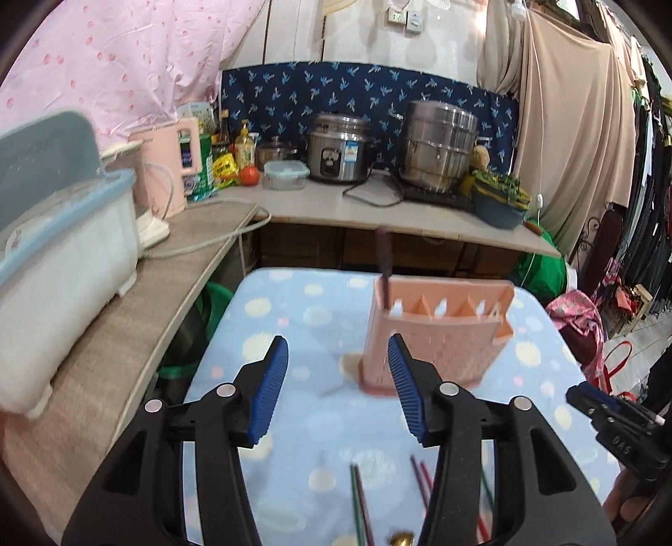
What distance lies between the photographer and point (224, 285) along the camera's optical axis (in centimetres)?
74.8

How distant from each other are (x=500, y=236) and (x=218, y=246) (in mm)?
819

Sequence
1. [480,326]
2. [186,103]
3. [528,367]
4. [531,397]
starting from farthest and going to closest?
[186,103], [528,367], [531,397], [480,326]

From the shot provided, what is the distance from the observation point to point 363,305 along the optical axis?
45.5 centimetres

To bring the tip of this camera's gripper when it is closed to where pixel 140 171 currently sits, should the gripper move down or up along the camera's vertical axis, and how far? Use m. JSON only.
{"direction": "up", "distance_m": 0.266}

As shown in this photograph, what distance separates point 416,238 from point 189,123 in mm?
740

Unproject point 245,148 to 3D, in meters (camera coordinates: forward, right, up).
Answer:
(0.914, -0.371, 0.499)

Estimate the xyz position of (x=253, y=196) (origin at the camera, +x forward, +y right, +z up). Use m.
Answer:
(0.771, -0.267, 0.242)

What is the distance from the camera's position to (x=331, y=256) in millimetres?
875

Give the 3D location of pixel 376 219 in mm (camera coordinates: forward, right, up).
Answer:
(696, 109, 147)

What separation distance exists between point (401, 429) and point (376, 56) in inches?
54.78

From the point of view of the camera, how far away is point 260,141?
1110 millimetres

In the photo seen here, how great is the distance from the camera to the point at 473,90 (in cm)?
87.7

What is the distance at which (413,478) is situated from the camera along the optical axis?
0.212 meters

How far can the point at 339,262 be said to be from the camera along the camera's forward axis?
888 millimetres

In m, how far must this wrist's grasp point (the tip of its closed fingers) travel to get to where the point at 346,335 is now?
0.272

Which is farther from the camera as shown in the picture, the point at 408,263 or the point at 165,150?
the point at 408,263

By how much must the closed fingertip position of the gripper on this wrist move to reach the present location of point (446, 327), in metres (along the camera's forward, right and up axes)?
(0.102, 0.107, -0.019)

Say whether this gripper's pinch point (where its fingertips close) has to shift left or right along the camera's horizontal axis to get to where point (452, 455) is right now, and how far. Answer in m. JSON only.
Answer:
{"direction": "right", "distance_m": 0.029}

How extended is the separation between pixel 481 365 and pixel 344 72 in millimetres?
1167

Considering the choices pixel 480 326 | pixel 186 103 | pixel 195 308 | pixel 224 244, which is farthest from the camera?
pixel 186 103

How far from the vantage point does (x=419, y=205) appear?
0.843 m

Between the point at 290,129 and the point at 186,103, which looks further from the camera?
the point at 290,129

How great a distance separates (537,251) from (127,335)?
1085 millimetres

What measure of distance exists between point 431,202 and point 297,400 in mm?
797

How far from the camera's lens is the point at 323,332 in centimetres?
39.7

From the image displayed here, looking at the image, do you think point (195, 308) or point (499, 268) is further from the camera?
point (499, 268)
